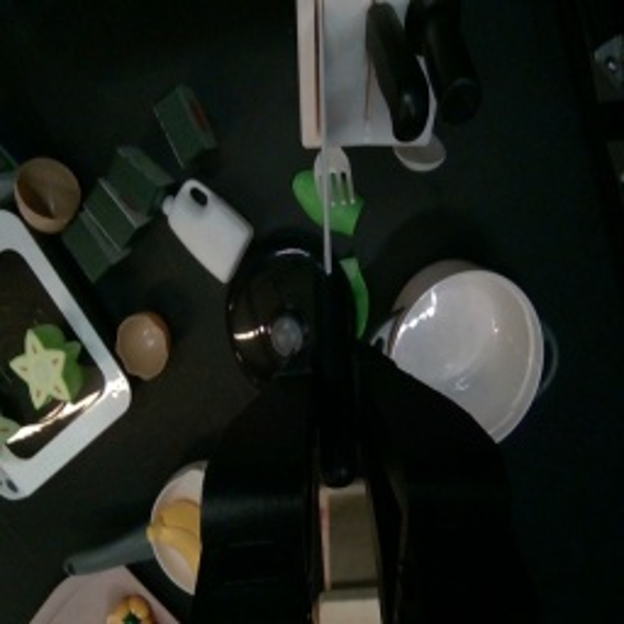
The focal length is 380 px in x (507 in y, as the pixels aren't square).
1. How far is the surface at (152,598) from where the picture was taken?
41.1 centimeters.
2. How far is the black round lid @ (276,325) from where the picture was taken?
30.5 centimeters.
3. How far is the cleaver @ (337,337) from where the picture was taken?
11.7 centimeters.
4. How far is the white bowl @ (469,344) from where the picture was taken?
33.3 centimeters.
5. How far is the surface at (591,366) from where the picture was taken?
34.0 centimeters.
